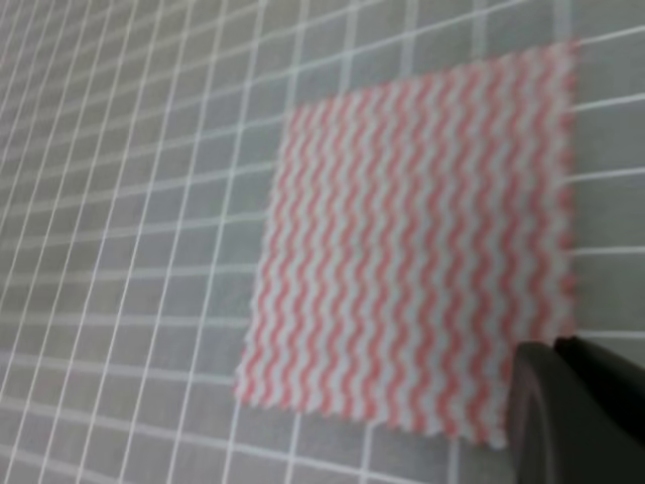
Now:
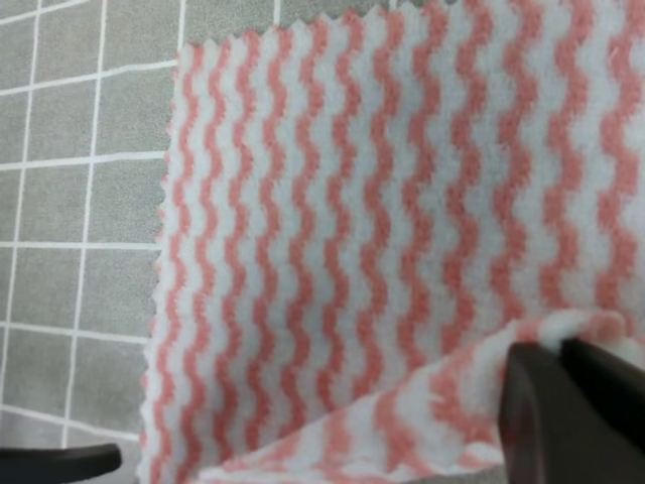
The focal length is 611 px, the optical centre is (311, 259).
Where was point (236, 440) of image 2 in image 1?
[305, 309]
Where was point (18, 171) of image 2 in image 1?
[185, 181]
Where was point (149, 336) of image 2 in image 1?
[258, 261]
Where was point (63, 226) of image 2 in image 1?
[211, 209]
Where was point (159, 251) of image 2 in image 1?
[268, 216]
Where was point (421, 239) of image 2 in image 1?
[413, 190]
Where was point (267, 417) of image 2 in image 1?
[324, 294]
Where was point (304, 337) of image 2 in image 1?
[348, 248]
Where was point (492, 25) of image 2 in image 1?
[452, 84]
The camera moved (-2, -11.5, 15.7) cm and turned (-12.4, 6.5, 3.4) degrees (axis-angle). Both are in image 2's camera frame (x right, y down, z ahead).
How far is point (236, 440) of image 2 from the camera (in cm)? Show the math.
In image 1: (305, 309)
Lens distortion: small
Without the rotation = (305, 309) rotated by (12.4, -6.5, -3.4) degrees = (234, 178)
Shift in y = 178 - 440 = -262 px
Pixels from centre = 178 - 259 = -81 px
Depth = (focal length * move down - pixels from centre * move ahead) / shift = (611 * (-11.5) - (-81) * 15.7) / (-262) = (-7026.5 - (-1271.7)) / (-262) = -5754.8 / (-262) = 22.0 cm
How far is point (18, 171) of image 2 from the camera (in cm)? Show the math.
In image 1: (185, 181)
Lens distortion: small
Without the rotation = (185, 181) rotated by (12.4, -6.5, -3.4) degrees = (93, 46)
Shift in y = 46 - 171 = -125 px
Pixels from centre = 46 - 259 = -213 px
Depth = (focal length * move down - pixels from centre * move ahead) / shift = (611 * (-11.5) - (-213) * 15.7) / (-125) = (-7026.5 - (-3344.1)) / (-125) = -3682.4 / (-125) = 29.5 cm
